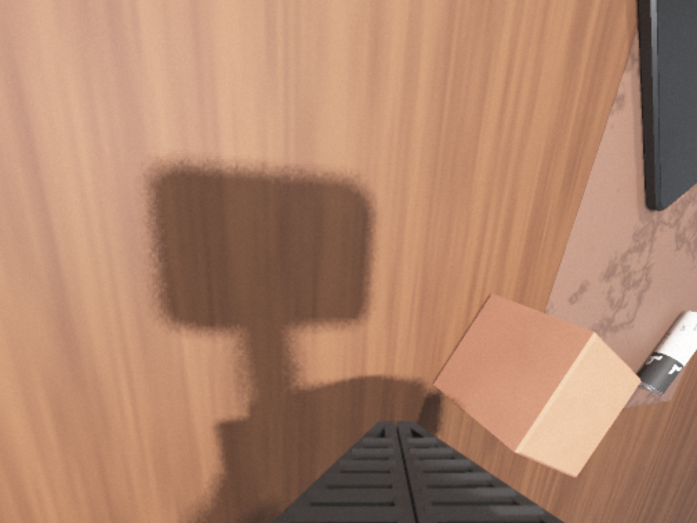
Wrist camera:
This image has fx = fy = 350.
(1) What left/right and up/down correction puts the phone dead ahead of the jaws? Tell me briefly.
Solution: About 16 cm to the right and 13 cm up.
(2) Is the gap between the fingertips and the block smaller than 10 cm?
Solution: yep
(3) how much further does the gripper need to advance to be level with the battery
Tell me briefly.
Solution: 16 cm.
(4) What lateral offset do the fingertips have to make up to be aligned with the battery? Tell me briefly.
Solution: Looks like 24 cm to the right.
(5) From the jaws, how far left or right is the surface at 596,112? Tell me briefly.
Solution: Just about 11 cm to the right.
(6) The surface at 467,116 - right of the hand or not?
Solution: yep
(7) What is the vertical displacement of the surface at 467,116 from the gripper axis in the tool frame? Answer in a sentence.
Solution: Nudge it 10 cm up.
